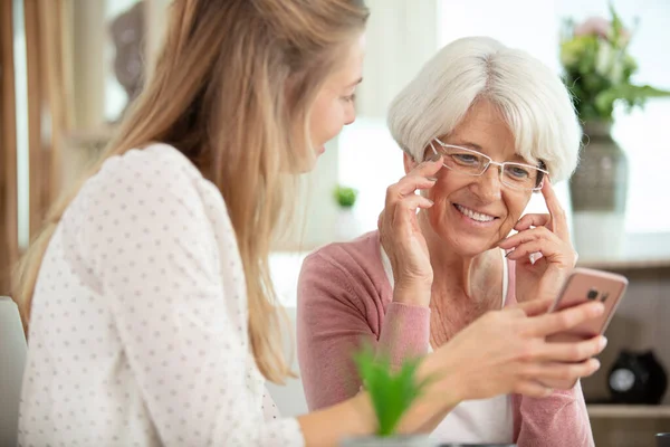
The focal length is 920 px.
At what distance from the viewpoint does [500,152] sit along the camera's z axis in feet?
6.03

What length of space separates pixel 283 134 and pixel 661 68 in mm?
2633

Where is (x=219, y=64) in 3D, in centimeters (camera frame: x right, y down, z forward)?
(-16, -22, 125)

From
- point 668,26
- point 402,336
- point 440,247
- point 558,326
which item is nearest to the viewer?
point 558,326

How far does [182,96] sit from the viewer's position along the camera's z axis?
125 centimetres

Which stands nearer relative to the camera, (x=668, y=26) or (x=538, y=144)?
(x=538, y=144)

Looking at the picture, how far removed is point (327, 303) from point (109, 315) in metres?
0.78

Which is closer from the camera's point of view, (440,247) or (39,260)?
(39,260)

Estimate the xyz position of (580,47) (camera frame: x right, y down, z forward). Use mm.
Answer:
(826, -592, 3090)

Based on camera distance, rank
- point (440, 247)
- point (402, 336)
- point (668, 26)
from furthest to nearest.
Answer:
point (668, 26) > point (440, 247) > point (402, 336)

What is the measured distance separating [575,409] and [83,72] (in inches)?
117

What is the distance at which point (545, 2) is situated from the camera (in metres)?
3.56

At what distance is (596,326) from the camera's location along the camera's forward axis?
1.24 meters

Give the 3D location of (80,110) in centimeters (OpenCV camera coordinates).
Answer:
(-113, -50, 407)

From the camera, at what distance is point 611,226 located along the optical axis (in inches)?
121

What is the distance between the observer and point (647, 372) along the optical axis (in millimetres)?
3020

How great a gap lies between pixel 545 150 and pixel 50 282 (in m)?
1.05

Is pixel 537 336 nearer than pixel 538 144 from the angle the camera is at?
Yes

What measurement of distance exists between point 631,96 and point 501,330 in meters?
2.12

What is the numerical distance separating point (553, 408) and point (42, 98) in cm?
291

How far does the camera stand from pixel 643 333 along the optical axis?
10.7 feet

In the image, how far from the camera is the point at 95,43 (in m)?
4.08

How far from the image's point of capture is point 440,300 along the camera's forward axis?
6.48 feet
